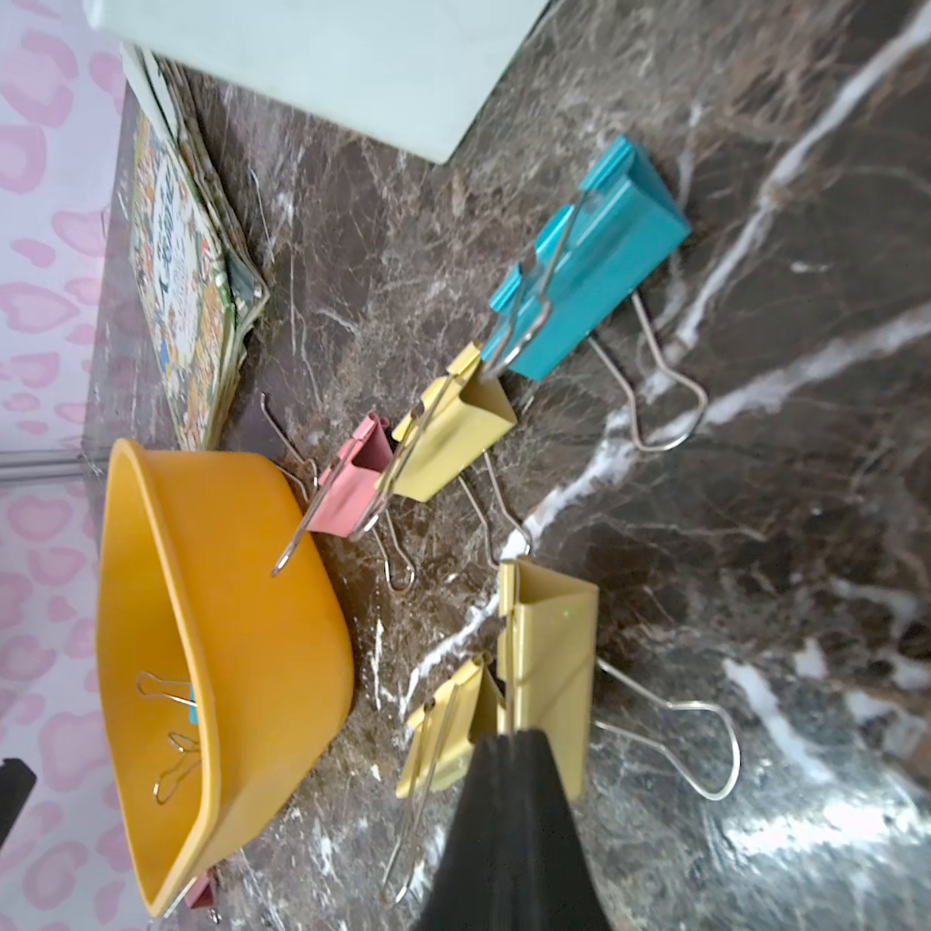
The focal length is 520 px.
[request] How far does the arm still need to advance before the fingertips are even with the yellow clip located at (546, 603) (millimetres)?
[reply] The yellow clip located at (546, 603) is 29 mm ahead.
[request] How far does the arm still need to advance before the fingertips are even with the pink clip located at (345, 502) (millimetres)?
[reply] The pink clip located at (345, 502) is 109 mm ahead.
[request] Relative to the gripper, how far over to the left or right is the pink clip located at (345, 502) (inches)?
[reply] 2.4 in to the left, more or less.
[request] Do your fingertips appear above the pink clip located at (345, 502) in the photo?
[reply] No.
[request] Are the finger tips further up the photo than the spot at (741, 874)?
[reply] Yes.
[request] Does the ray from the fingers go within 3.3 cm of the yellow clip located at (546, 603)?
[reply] yes
